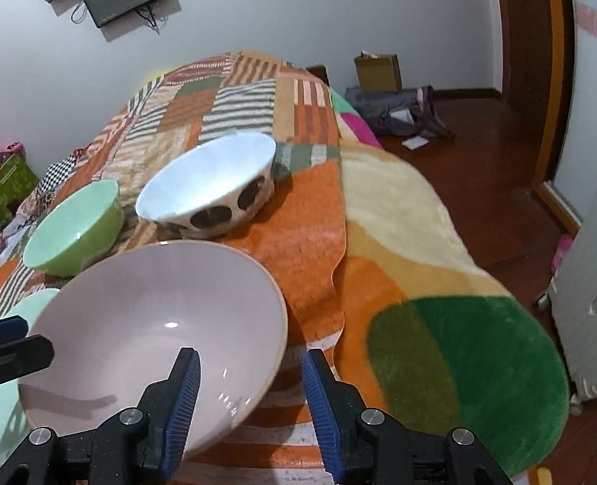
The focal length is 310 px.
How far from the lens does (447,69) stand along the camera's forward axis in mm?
1601

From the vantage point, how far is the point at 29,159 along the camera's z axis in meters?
1.35

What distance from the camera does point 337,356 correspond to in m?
0.14

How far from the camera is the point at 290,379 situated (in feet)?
0.49

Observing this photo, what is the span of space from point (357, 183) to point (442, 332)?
14.5 centimetres

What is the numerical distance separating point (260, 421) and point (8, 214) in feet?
5.91

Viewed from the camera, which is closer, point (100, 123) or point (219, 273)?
point (219, 273)

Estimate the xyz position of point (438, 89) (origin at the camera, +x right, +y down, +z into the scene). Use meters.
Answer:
(0.932, -1.000, 1.699)

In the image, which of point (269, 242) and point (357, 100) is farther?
point (357, 100)

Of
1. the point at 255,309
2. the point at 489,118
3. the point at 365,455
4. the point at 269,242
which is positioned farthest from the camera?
the point at 489,118

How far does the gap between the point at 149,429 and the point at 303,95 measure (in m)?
0.57

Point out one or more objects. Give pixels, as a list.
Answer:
- green bowl (76, 230)

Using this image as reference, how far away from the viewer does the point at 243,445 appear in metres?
0.12

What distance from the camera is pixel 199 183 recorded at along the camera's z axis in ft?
1.06

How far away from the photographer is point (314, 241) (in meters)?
0.20

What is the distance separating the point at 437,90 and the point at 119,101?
6.190 feet

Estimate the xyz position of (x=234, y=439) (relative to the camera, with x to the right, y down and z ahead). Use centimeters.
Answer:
(-2.8, 9.4, 12.5)

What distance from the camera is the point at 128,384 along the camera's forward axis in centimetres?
15.4
